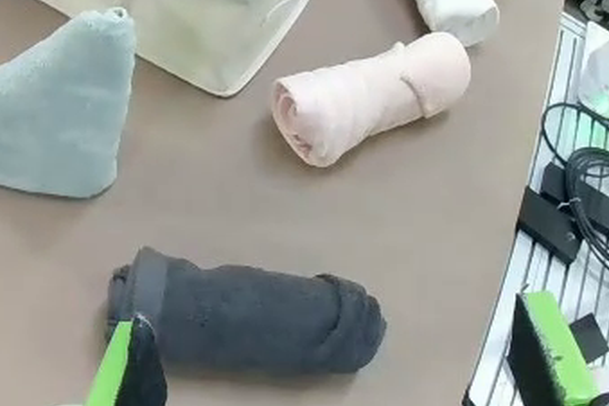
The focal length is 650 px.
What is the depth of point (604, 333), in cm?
76.6
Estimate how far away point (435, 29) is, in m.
0.741
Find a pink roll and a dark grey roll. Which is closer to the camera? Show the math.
Pink roll: at (327, 108), depth ~ 57.4 cm
Dark grey roll: at (227, 317), depth ~ 44.3 cm
Compare the depths: 44.3 < 57.4
Answer: dark grey roll
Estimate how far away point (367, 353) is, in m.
0.471
